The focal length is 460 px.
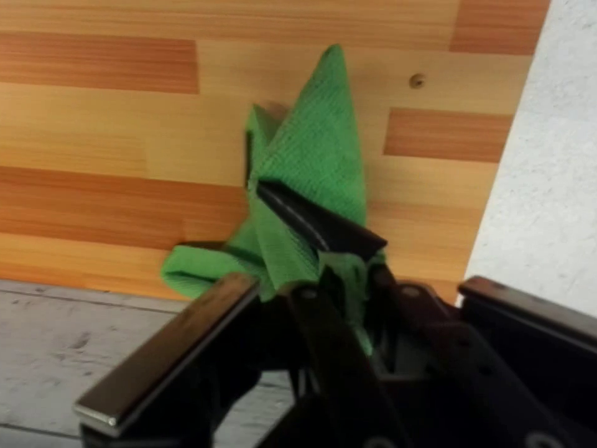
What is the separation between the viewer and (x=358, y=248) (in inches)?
6.12

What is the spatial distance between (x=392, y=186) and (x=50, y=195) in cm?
23.5

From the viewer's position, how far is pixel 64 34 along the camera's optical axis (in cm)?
25.2

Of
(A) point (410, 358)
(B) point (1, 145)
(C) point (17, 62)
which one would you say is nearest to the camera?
(A) point (410, 358)

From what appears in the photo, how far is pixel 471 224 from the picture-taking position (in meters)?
0.286

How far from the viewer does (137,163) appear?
0.294 metres

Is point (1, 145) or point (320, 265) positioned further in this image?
point (1, 145)

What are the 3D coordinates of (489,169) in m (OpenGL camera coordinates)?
(0.109, 0.031, -0.266)

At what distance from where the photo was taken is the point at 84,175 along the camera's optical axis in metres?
0.303

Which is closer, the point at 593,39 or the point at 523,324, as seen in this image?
the point at 523,324

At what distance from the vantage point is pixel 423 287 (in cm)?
13.4

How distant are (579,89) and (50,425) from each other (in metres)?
0.799

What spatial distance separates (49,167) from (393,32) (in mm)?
236

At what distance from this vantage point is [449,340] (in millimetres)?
100

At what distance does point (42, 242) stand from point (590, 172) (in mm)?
822

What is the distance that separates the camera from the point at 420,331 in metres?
0.105

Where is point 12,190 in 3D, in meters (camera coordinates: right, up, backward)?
(-0.205, 0.024, -0.319)

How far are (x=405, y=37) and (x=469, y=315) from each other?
0.538 ft

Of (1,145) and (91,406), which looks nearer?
(91,406)

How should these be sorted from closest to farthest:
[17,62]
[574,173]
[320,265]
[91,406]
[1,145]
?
[91,406] → [320,265] → [17,62] → [1,145] → [574,173]

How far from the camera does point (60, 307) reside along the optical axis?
34.9 centimetres

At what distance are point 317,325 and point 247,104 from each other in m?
0.186

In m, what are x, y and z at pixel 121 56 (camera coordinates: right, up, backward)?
(-0.100, 0.095, -0.256)
